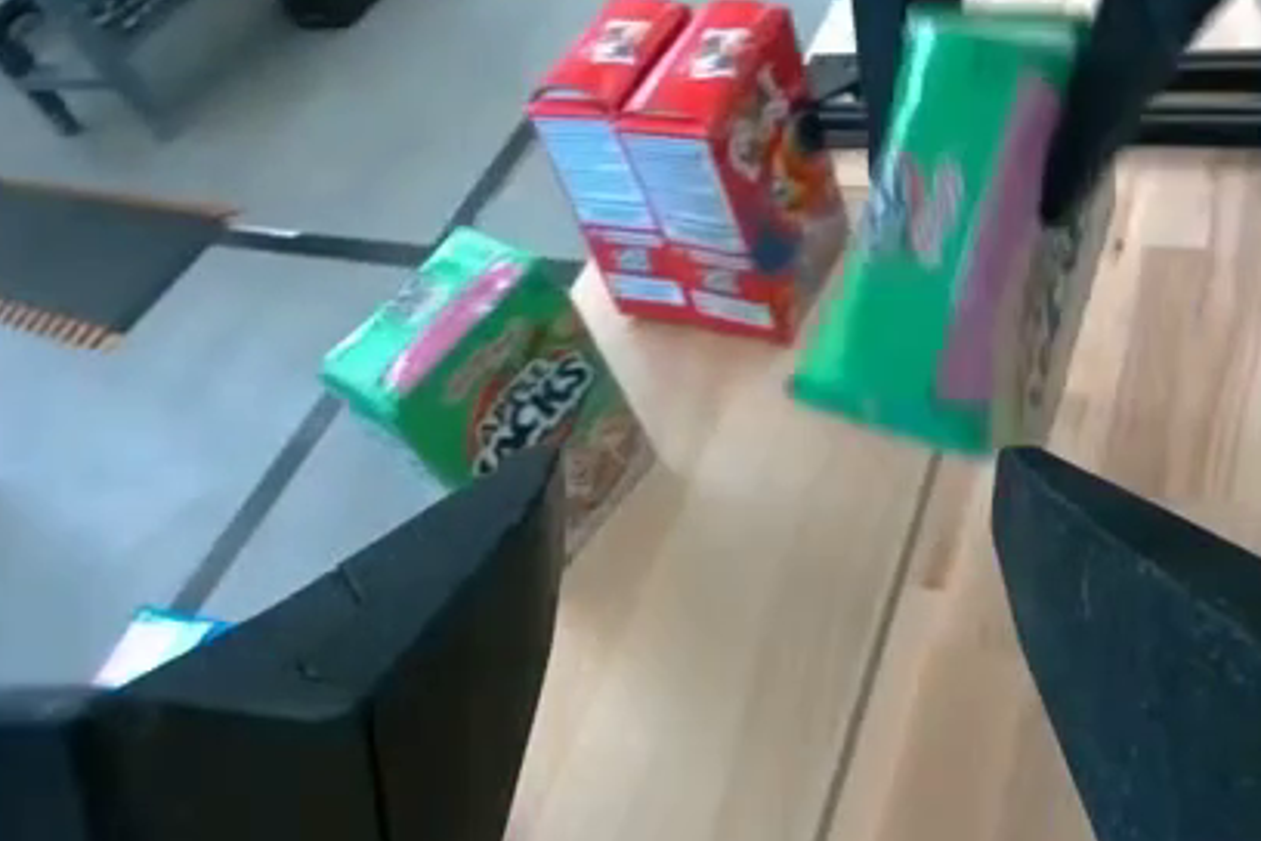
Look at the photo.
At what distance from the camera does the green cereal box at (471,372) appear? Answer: Measured from the camera, the green cereal box at (471,372) is 31.8 centimeters away.
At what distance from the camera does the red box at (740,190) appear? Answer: Measured from the camera, the red box at (740,190) is 37.0 centimeters away.
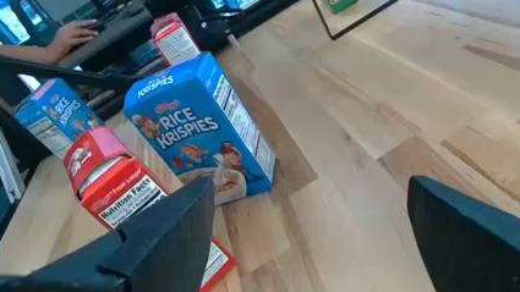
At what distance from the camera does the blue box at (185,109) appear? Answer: Measured from the camera, the blue box at (185,109) is 30.4 centimeters away.
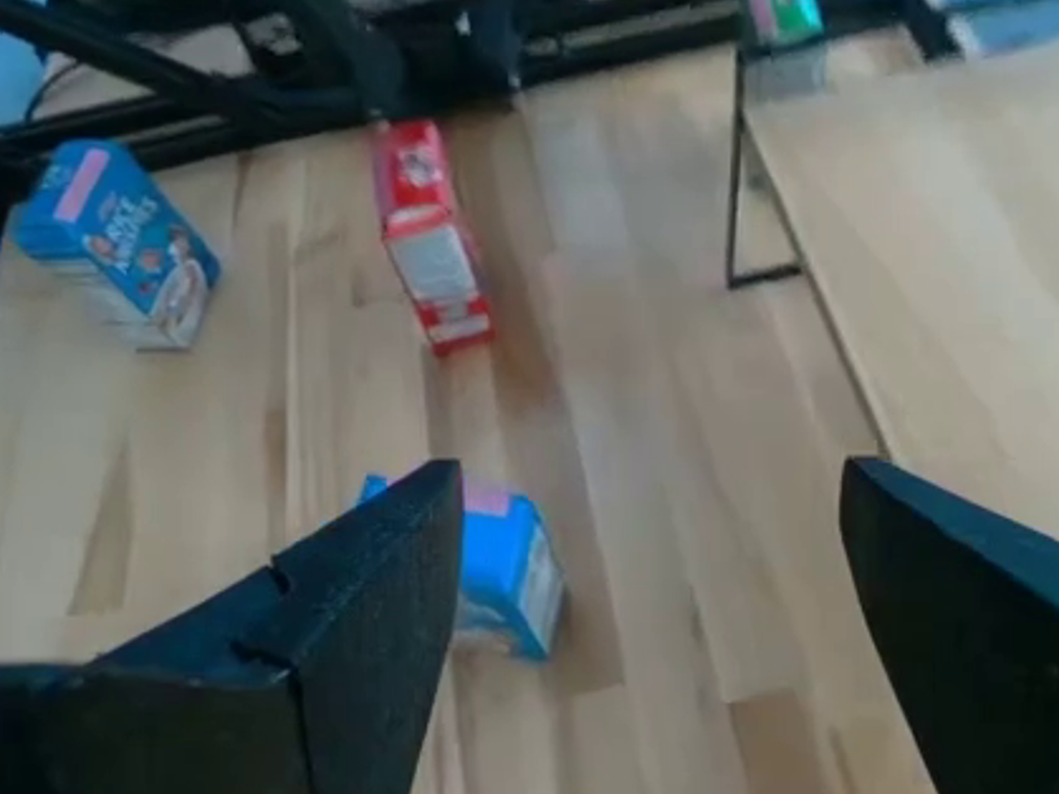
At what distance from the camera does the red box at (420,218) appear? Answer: Measured from the camera, the red box at (420,218) is 42.8 centimeters away.
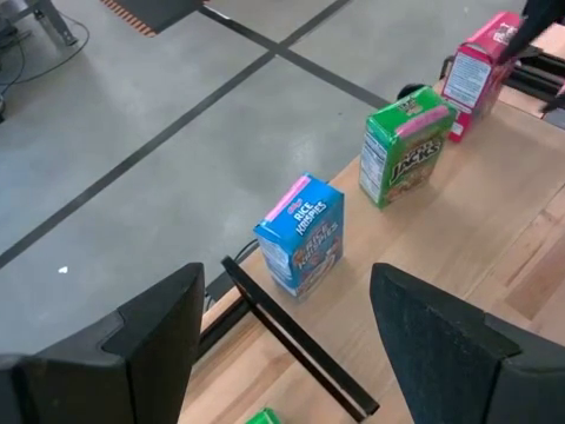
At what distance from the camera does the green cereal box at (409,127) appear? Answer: Measured from the camera, the green cereal box at (409,127) is 34.6 centimeters away.
